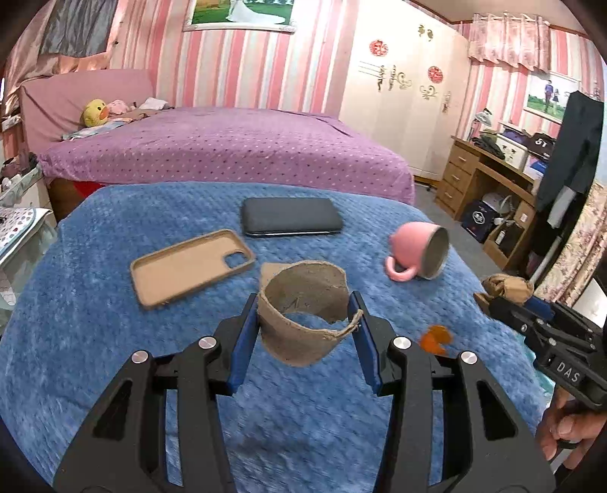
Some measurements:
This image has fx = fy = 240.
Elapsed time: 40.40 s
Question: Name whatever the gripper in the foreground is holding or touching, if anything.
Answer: a beige ring-shaped cloth or paper item

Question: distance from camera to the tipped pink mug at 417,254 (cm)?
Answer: About 28.0 cm from the camera.

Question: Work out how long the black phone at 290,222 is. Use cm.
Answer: Estimated 15.7 cm.

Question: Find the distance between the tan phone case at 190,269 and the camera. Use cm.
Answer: I'd say 25.0 cm.

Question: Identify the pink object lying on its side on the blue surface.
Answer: It is a pink mug with a handle.

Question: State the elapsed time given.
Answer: 40.40 s

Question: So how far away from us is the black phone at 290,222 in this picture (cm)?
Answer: Roughly 34.3 cm.

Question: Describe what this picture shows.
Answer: A black gripper reaches over a blue fabric-covered surface with several small items on it, in a bedroom with a purple-covered bed, striped wallpaper and a wooden desk.

